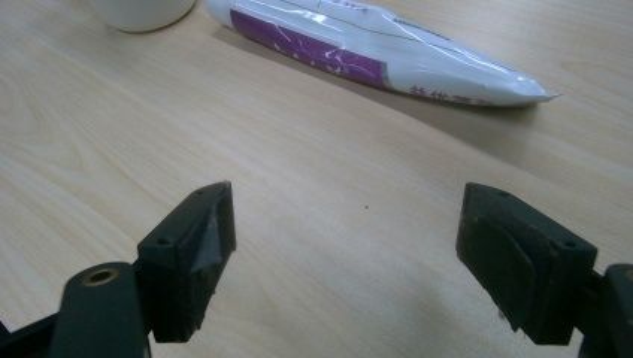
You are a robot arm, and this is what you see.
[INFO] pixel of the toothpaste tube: x=373, y=51
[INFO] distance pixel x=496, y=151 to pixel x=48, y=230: 21.4 centimetres
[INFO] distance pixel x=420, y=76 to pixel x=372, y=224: 7.4 centimetres
